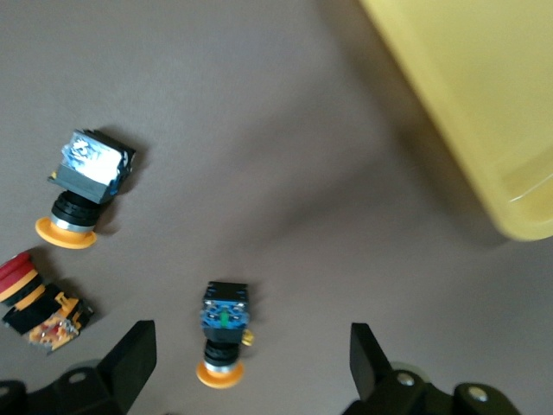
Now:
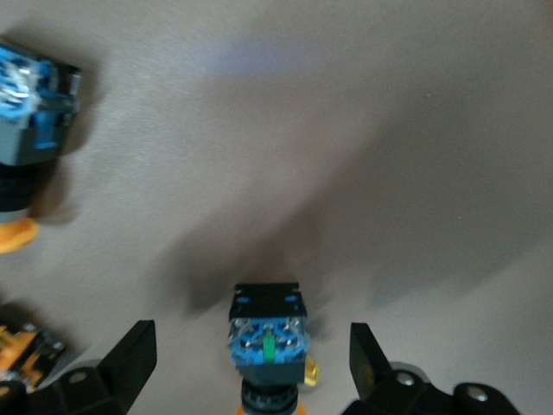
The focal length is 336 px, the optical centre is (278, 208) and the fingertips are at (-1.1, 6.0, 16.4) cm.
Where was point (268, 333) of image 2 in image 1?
[224, 310]
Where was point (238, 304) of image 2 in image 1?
[209, 292]
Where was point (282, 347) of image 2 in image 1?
[232, 320]
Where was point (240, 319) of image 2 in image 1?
[209, 300]
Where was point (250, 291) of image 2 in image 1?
[216, 286]
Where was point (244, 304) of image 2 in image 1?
[213, 292]
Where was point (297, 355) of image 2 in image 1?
[240, 326]
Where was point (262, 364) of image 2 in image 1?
[219, 328]
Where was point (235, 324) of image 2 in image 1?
[206, 303]
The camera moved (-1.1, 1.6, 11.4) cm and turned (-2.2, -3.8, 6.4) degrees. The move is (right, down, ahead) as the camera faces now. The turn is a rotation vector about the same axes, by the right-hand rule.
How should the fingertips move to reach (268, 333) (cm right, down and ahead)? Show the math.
Match in image 1: (224, 310)
Lens distortion: small
With the camera's turn undone = (224, 310) rotated by (2.2, 3.8, -6.4) degrees = (258, 299)
Parallax in y = 299 - 333 = -34 px
Pixels from centre = 299 - 208 = 91 px
Depth = (focal length * move down - pixels from centre * move ahead) / parallax = (336 * 1.6 - 91 * 11.4) / (-34) = (537.6 - 1037.4) / (-34) = -499.8 / (-34) = 14.7 cm
Right of the camera = (x - centre x) * depth / focal length = (268 - 278) * 14.7 / 336 = -0.4 cm
Down from the camera = (y - centre y) * depth / focal length = (333 - 208) * 14.7 / 336 = 5.5 cm
From the fingertips = (right, down, depth) - fingertips = (-0.4, 5.5, 14.7) - (-1.1, 6.0, 16.4) = (0.7, -0.5, -1.7) cm
Between the fingers? yes
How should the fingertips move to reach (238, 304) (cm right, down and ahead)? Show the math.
Match in image 1: (209, 292)
Lens distortion: small
With the camera's turn undone = (209, 292) rotated by (2.2, 3.8, -6.4) degrees = (241, 283)
Parallax in y = 283 - 304 = -21 px
Pixels from centre = 283 - 208 = 75 px
Depth = (focal length * move down - pixels from centre * move ahead) / parallax = (336 * 1.6 - 75 * 11.4) / (-21) = (537.6 - 855) / (-21) = -317.4 / (-21) = 15.1 cm
Right of the camera = (x - centre x) * depth / focal length = (238 - 278) * 15.1 / 336 = -1.8 cm
Down from the camera = (y - centre y) * depth / focal length = (304 - 208) * 15.1 / 336 = 4.3 cm
From the fingertips = (right, down, depth) - fingertips = (-1.8, 4.3, 15.1) - (-1.1, 6.0, 16.4) = (-0.7, -1.7, -1.3) cm
Between the fingers? maybe
